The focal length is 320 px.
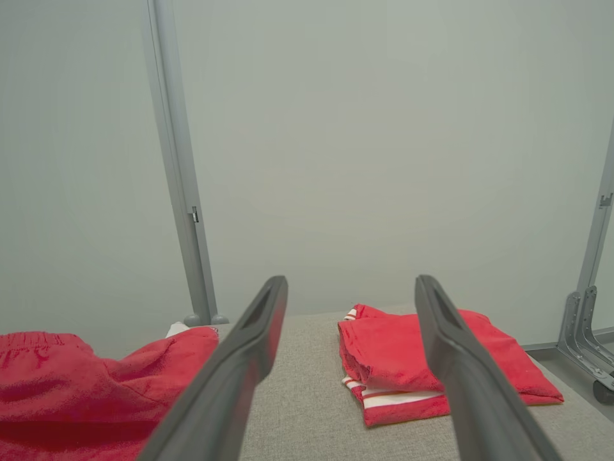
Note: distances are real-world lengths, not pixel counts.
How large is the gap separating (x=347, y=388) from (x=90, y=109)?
0.73 m

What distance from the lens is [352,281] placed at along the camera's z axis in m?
0.79

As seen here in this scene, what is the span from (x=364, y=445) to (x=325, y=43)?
0.70 metres

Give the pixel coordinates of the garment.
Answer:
(33, 384)

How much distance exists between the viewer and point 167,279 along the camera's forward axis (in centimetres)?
78.1

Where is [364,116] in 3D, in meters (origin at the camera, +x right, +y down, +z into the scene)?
(0.127, -0.250, 0.702)

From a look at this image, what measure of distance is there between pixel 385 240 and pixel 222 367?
28.60 inches

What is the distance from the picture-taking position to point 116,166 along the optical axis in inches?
28.30

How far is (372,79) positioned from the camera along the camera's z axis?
686mm

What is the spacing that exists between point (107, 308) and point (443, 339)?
2.908ft

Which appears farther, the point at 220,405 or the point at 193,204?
the point at 193,204

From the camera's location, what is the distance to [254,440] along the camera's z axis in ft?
0.84

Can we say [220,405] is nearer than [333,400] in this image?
Yes

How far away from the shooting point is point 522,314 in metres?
0.83

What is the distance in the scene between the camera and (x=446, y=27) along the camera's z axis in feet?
2.18

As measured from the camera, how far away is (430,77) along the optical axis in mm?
686

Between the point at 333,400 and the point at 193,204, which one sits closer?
the point at 333,400

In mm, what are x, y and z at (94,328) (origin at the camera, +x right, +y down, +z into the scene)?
(-508, 236, 793)
